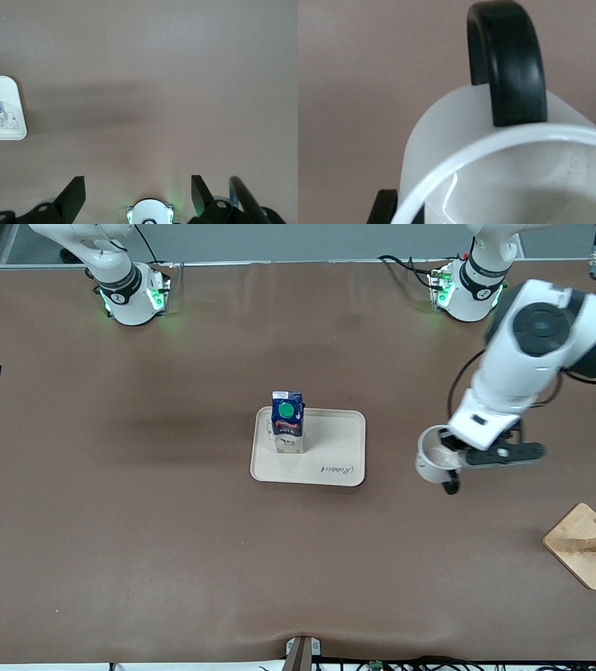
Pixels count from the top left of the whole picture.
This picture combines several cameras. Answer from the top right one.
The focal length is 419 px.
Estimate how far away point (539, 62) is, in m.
0.123
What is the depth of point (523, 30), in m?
0.125
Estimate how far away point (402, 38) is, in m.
0.448
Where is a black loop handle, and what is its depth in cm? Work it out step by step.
Pixel: (506, 57)
Edge pixels: (498, 0), (513, 126)
Size in pixels = sqrt((513 - 498)**2 + (126 - 0)**2) = 127 px
True size ~ 4.0 cm
Distance = focal length * true size / size in pixels = 419 * 4.0 / 127 = 13.2 cm
